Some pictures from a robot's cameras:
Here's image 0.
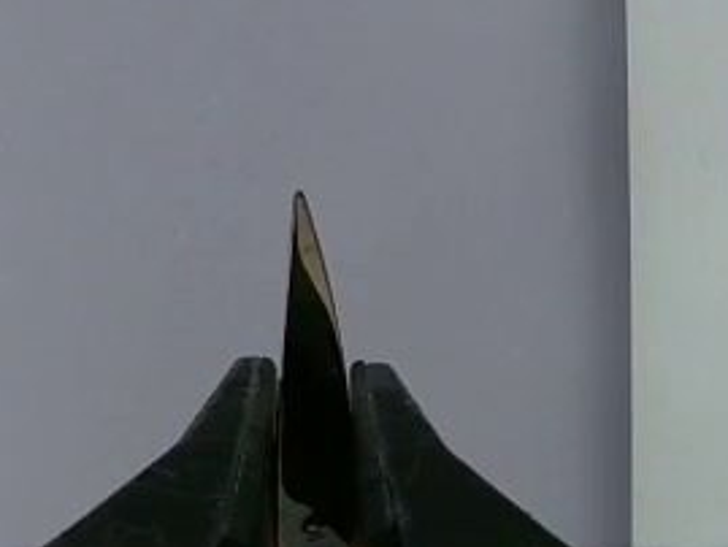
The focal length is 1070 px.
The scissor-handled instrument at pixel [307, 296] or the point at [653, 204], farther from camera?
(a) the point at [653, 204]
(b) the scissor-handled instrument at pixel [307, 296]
(a) the point at [653, 204]

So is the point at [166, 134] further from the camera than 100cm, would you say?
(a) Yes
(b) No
(b) No

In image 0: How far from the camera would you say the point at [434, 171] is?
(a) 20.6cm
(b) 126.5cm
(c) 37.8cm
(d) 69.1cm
(d) 69.1cm

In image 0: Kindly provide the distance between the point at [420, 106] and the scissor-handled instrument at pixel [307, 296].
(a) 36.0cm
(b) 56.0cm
(b) 56.0cm

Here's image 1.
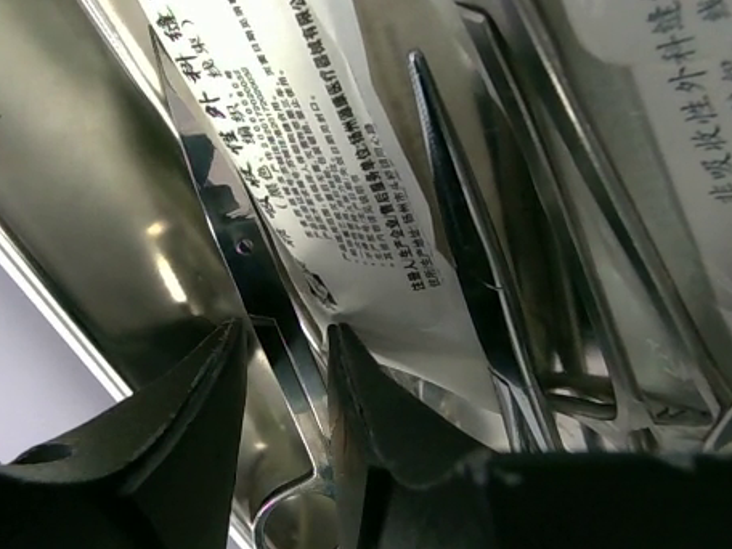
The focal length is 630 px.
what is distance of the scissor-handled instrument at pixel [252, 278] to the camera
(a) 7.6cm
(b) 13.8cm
(b) 13.8cm

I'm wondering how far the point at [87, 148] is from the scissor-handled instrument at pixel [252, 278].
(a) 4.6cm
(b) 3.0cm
(a) 4.6cm

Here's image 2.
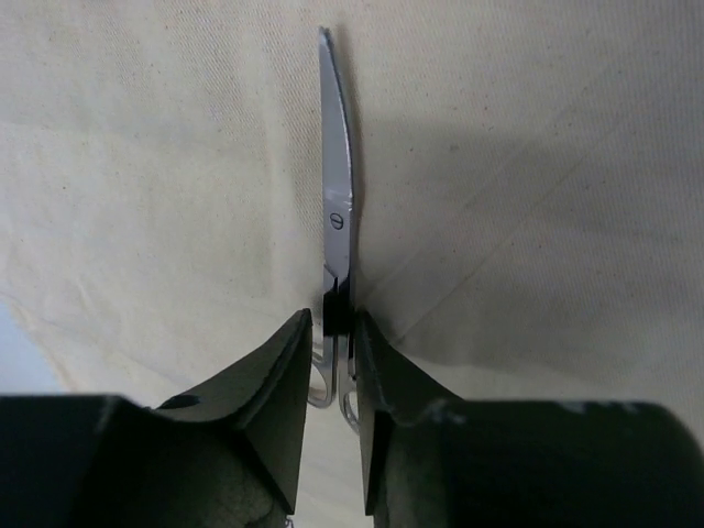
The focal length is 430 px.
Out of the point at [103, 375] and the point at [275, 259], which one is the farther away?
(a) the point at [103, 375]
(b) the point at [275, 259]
(a) the point at [103, 375]

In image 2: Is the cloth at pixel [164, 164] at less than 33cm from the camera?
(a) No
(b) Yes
(b) Yes

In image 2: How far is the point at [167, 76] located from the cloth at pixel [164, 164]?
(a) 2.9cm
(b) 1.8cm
(a) 2.9cm

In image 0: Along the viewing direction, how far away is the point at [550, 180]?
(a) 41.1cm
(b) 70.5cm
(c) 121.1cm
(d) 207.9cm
(b) 70.5cm

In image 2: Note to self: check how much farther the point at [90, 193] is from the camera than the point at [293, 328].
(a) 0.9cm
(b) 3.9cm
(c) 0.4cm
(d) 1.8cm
(b) 3.9cm

